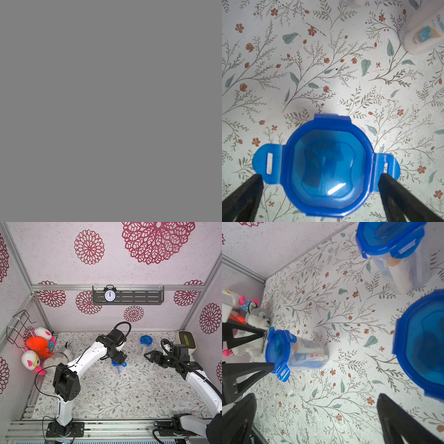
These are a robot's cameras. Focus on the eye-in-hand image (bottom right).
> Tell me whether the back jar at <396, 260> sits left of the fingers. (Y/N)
N
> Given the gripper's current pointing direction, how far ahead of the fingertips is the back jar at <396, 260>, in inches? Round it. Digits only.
5
